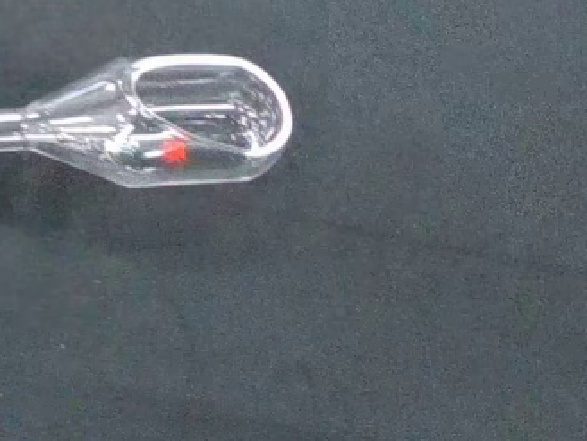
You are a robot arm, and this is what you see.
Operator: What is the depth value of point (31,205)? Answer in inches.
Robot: Depth: 12.0 inches.
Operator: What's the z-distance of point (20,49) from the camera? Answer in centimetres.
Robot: It's roughly 32.9 centimetres from the lens.
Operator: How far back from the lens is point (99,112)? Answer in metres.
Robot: About 0.295 metres.
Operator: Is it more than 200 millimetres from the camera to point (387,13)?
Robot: yes
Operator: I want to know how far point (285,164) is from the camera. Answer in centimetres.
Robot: Point (285,164) sits about 32.1 centimetres away.
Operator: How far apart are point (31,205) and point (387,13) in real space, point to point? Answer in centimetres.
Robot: Approximately 13.0 centimetres.
